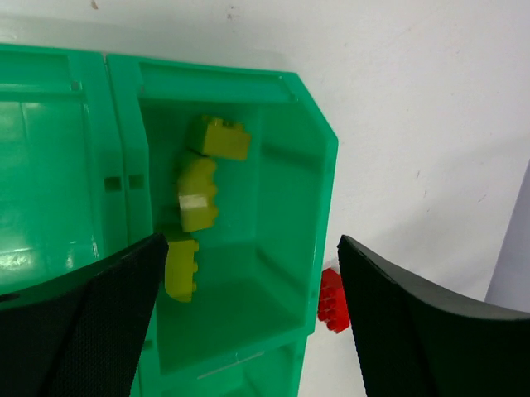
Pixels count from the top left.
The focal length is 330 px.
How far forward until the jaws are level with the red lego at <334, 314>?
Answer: approximately 1.7 in
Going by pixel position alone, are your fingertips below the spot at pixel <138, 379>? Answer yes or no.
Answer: no
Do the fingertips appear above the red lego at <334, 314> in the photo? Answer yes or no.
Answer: yes
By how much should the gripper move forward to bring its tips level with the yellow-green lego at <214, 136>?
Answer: approximately 3.0 in
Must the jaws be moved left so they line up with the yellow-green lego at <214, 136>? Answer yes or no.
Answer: yes
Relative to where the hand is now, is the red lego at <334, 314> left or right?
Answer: right
